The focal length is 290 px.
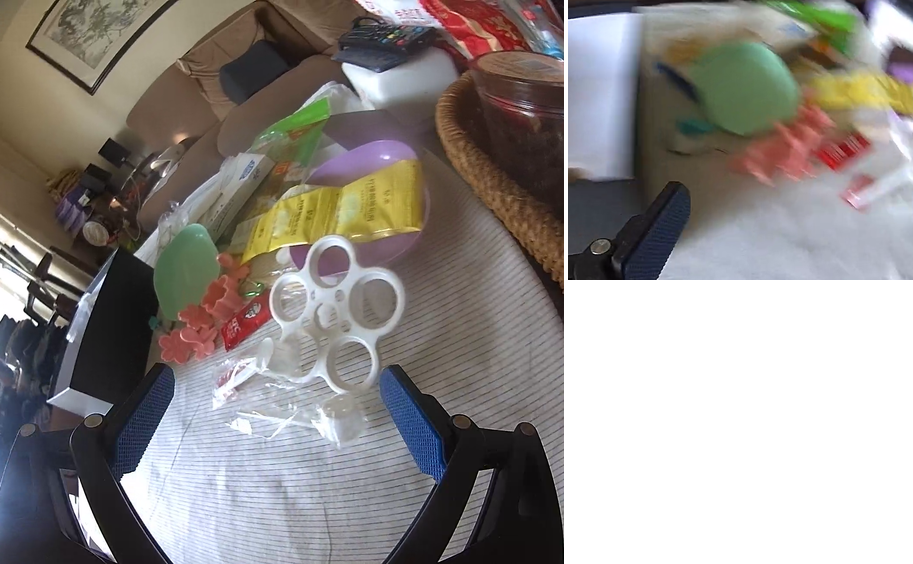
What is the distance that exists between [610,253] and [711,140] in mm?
278

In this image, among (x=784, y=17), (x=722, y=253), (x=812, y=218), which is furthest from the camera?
(x=784, y=17)

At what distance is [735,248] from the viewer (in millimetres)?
261

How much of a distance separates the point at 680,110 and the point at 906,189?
0.304 meters

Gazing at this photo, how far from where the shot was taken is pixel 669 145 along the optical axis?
1.125 ft

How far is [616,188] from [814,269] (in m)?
0.185

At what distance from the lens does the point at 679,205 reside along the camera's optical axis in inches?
4.35

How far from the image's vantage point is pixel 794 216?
290 millimetres

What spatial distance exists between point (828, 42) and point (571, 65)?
45.6cm

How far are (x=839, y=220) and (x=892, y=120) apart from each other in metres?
0.198

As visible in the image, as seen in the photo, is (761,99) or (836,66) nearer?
(761,99)

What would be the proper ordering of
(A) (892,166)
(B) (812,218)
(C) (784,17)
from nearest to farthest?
(B) (812,218) → (A) (892,166) → (C) (784,17)

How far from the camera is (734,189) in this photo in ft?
1.013

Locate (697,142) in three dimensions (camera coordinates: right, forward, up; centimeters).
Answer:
(-5.2, 35.0, -0.4)

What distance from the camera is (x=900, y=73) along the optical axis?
16.61 inches

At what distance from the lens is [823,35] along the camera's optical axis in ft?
1.763

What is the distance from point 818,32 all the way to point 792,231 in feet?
1.353

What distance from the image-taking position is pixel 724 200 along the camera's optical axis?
0.977ft

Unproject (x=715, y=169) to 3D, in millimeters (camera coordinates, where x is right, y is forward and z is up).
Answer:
(-28, 324, -33)

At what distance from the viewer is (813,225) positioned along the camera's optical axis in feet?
0.926

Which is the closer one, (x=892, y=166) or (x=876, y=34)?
(x=892, y=166)

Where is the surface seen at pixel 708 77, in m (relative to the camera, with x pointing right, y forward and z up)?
(-0.041, 0.362, 0.076)
